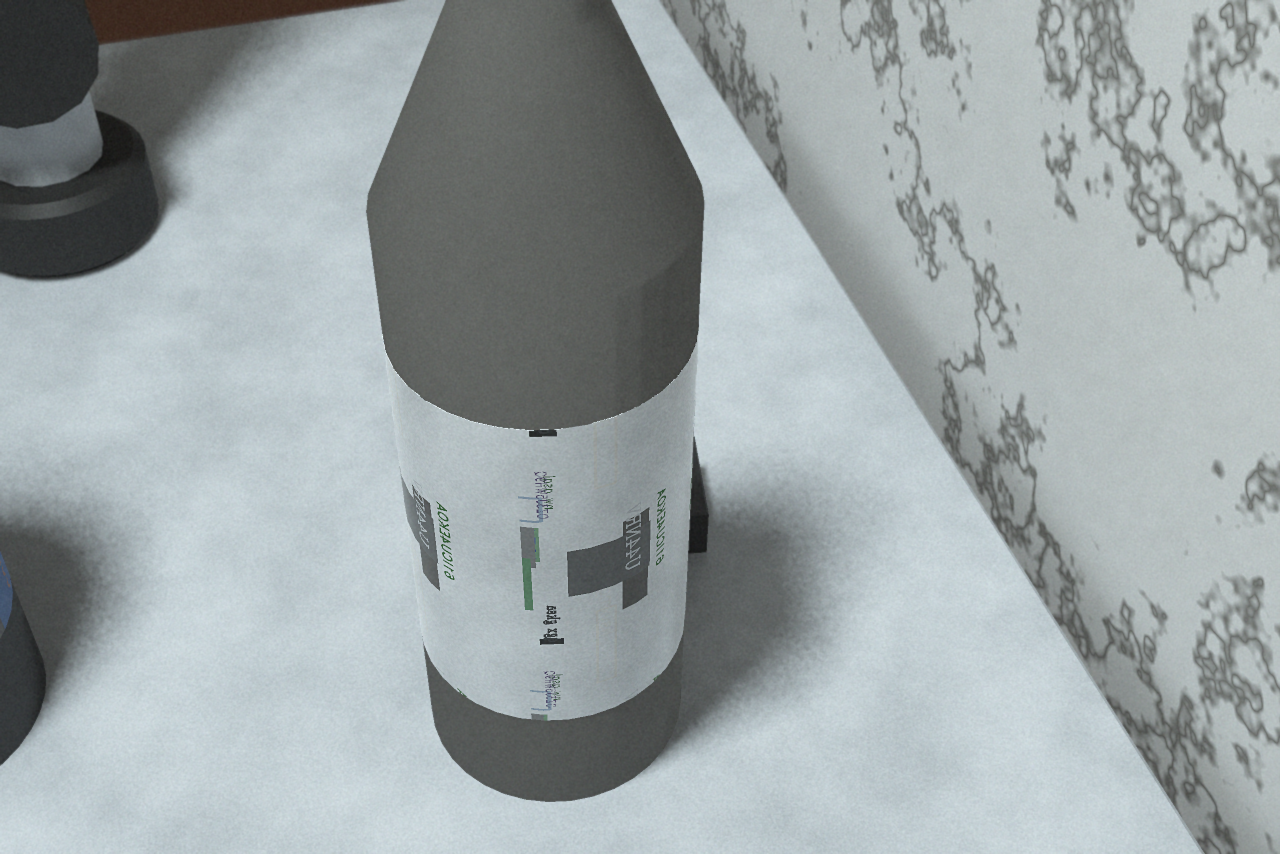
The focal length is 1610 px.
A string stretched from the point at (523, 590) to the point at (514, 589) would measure 2mm.
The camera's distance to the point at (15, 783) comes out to 468mm.
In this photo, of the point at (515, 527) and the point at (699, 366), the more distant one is the point at (699, 366).
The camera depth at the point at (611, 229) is 335mm.
